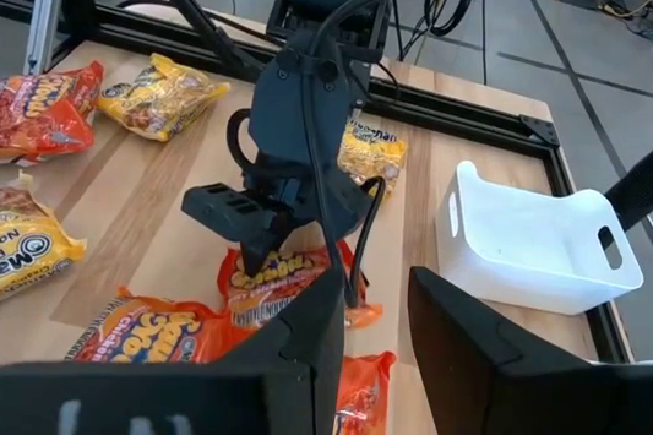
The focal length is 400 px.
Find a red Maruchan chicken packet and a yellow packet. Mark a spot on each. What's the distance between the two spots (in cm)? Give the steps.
Red Maruchan chicken packet: at (148, 330), depth ≈ 29.6 cm
Yellow packet: at (154, 104), depth ≈ 46.4 cm
Offset across the image ≈ 23.0 cm
Depth offset = 46.4 - 29.6 = 16.8 cm
Total distance = √(offset across the image² + depth offset²) = √(23.0² + 16.8²) = 28.5 cm
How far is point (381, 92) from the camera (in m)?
0.637
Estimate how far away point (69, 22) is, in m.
0.574
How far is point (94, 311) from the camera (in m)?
0.343
